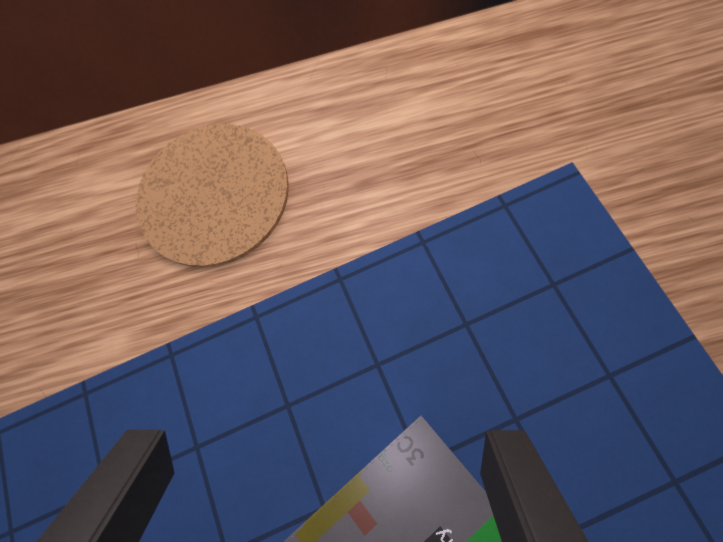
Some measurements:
(1) Tell me how far it is between pixel (638, 75) and the coaster seen at (212, 196). I need it in m. Use a full sentence.
Solution: Taking depth into account, pixel (638, 75) and the coaster seen at (212, 196) are 0.269 meters apart.
(2) Depth of the coaster seen at (212, 196) from the viewer in m? Use a full sentence.
Solution: Judging by eye, the coaster seen at (212, 196) is 0.250 meters from the camera.
(3) Tell me how far into the scene pixel (248, 299) sits, measured from the camera. I need it in m. Use a full sentence.
Solution: The depth at pixel (248, 299) is 0.233 meters.
(4) What is the distance between pixel (273, 179) and pixel (111, 418), measured point to point in m? Use a full sentence.
Solution: A straight line from pixel (273, 179) to pixel (111, 418) would be 0.160 meters long.
